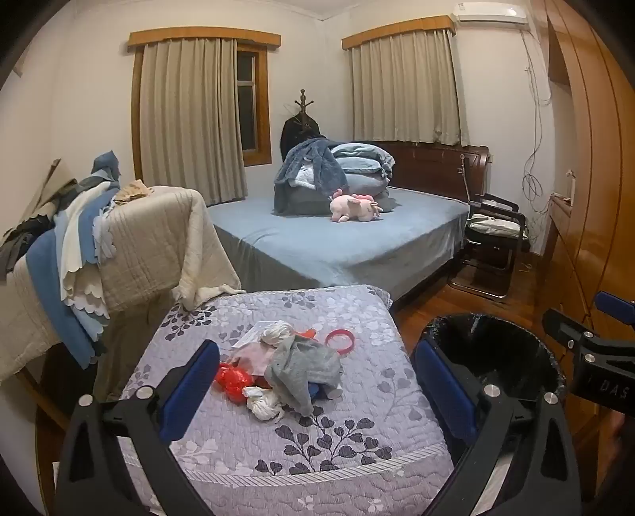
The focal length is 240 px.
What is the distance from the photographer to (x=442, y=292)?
1.479 metres

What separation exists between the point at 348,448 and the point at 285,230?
1.145m

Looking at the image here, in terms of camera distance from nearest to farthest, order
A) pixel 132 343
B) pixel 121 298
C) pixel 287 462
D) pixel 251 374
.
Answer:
pixel 287 462
pixel 251 374
pixel 121 298
pixel 132 343

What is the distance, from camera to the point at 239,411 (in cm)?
33.4

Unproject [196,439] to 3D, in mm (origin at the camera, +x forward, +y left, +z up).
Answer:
(276, 189, -264)

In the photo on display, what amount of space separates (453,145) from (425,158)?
1.209ft

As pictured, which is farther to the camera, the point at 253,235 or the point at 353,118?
the point at 353,118

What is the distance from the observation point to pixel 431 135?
6.657 feet

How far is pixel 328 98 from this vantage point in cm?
276.5

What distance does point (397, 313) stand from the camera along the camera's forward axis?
1326 mm

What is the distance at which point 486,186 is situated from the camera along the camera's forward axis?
1869mm

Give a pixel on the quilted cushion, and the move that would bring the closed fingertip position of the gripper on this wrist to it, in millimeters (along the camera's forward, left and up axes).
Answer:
[357,457], offset (130, -56, -224)

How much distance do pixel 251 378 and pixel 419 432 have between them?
11.00 inches

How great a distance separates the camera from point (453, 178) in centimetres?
204.0

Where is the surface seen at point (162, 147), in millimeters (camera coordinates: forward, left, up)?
(1831, 1540, 1223)

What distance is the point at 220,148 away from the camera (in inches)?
87.83

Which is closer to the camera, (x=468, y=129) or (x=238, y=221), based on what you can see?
(x=238, y=221)

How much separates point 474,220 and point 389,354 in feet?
4.408
